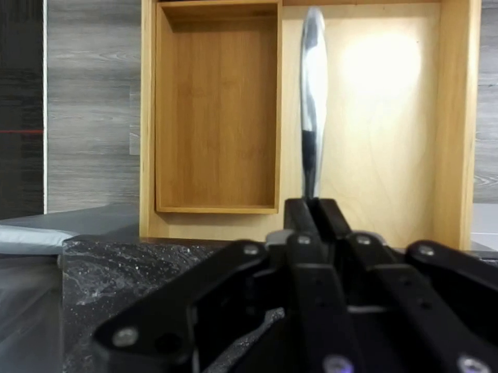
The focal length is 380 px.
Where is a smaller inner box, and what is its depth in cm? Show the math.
Position in the image: (218, 114)
Edges: (155, 106), (278, 106)
Size in the image = 278 - 155 = 123 px
Real size: about 15.9 cm
Depth = focal length * real size / size in the image = 380 * 15.9 / 123 = 49.1 cm
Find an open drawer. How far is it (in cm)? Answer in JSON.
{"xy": [377, 155], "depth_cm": 50.6}
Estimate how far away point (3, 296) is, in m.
0.839
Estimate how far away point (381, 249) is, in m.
0.123
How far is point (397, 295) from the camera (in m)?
0.093
